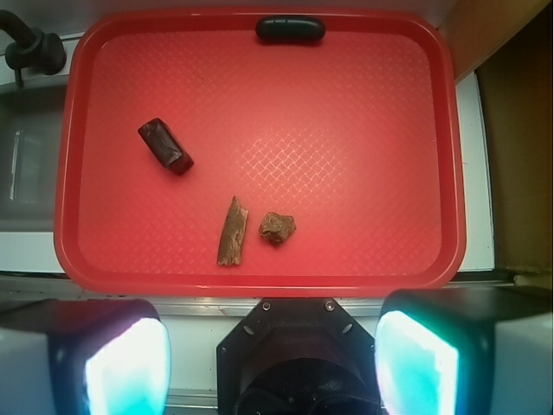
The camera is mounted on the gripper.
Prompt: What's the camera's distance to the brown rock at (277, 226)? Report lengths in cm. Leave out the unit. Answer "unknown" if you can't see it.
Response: 28.8

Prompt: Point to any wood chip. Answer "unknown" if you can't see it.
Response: (232, 232)

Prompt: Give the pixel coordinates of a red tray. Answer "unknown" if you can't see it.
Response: (441, 173)

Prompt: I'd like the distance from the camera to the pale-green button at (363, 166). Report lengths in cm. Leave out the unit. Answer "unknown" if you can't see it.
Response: unknown

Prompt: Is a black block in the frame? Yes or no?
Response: Yes.

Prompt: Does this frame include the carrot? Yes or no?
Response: No.

